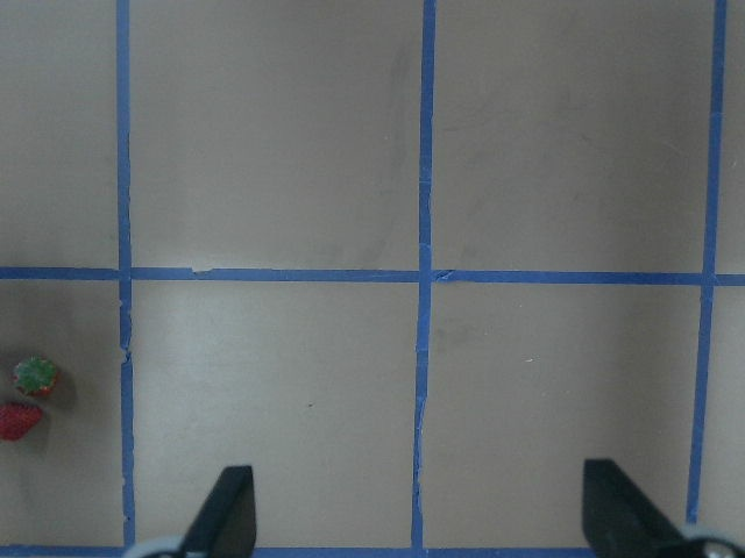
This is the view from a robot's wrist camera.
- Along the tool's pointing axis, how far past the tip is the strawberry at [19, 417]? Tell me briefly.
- About 10.0 inches.
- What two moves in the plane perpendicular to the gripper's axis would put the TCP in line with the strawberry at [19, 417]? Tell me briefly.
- Shift 11.6 inches to the left and 3.1 inches down.
